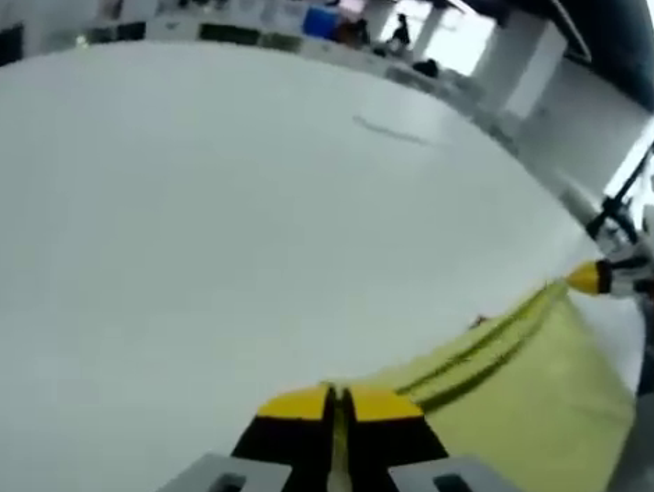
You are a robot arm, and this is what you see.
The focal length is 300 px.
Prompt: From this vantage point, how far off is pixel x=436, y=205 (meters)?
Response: It's roughly 0.326 m from the lens.

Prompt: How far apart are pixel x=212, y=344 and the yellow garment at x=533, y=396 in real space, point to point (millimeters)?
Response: approx 220 mm

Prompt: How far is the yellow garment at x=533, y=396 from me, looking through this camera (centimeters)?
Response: It's 15.7 cm away.

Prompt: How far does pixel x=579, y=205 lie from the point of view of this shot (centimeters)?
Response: Somewhere near 162.3 cm.

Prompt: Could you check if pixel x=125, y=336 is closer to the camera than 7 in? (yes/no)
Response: Yes

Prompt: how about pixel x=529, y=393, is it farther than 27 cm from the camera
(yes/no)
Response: No

